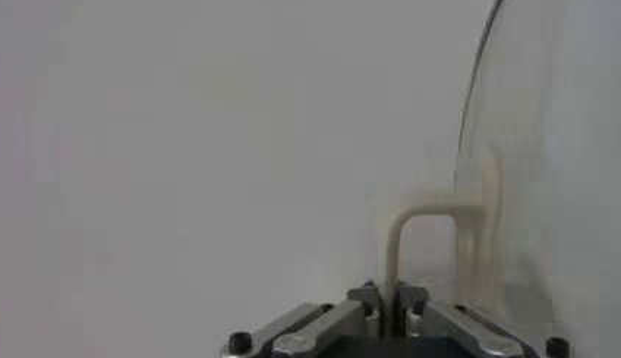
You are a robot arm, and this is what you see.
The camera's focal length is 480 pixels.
Estimate depth: the surface at x=113, y=109. (in centimeters) Roughly is fine.
Answer: 44 cm
Estimate, in the real 3D scene, the distance from the surface at x=2, y=288 to the surface at x=13, y=87. (in centimeters) Roughly is fine.
Answer: 18 cm
What is the depth value of the surface at x=9, y=69, in centimeters? Roughly is fine.
Answer: 45 cm
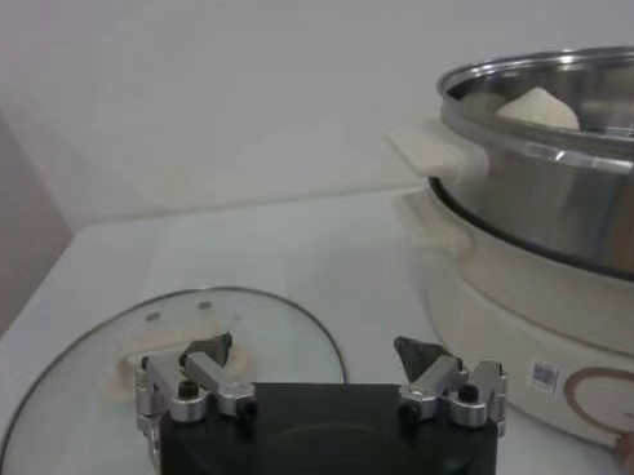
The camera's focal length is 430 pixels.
Estimate depth: the surface at x=85, y=310. (in centimeters) Roughly is fine.
Answer: 46 cm
Estimate, in the real 3D scene, the distance from the surface at x=69, y=413 to the surface at x=245, y=452. (in centimeters) Roughly is fine.
Answer: 30 cm
What is the depth value of the surface at x=456, y=438, in centimeters? Roughly is fine.
Answer: 14 cm
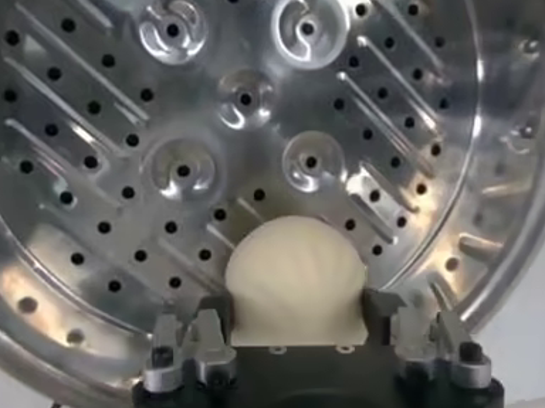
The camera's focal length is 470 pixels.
Estimate depth: the surface at x=342, y=71. (in centimeters) Roughly is fine.
Answer: 26 cm
Estimate, in the real 3D scene, the distance from the surface at x=298, y=114 to the surface at x=443, y=41. (in centimeters) Roughly is fine.
Answer: 9 cm
What is the depth value of the surface at x=381, y=170, in centimeters? Roughly is fine.
Answer: 27 cm
